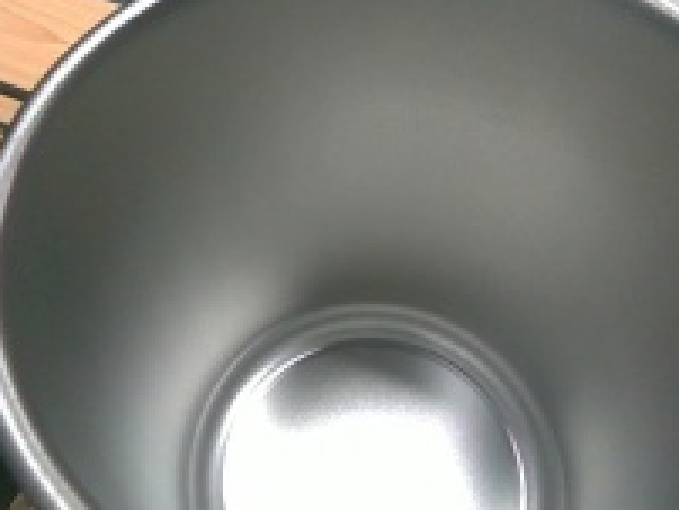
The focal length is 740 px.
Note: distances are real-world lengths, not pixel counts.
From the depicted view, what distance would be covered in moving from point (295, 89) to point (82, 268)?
0.114 ft

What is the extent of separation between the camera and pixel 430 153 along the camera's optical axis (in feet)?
0.330

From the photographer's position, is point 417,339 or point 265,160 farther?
point 417,339

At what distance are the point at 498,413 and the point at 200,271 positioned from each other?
0.051 meters

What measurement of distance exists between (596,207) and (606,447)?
0.102 ft

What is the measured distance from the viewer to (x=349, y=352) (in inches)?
4.82

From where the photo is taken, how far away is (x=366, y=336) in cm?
12.3

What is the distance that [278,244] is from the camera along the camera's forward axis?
10.7 cm

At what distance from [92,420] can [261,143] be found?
0.040 metres

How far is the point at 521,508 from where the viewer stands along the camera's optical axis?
106 mm

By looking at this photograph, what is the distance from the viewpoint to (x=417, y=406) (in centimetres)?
11.7

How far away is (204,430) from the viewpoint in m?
0.107

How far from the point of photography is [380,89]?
0.096 metres

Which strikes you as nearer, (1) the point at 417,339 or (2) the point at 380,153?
(2) the point at 380,153

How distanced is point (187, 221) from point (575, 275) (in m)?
0.052

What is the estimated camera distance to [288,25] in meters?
0.089

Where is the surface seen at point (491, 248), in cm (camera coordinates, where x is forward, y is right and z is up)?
(10.7, 2.2, 0.1)

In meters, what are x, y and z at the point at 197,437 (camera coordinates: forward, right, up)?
(0.105, -0.020, -0.025)

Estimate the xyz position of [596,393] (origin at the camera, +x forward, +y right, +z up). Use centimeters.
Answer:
(9.9, 3.4, -1.8)

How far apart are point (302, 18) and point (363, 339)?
56 mm

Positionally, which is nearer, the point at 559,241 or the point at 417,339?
the point at 559,241
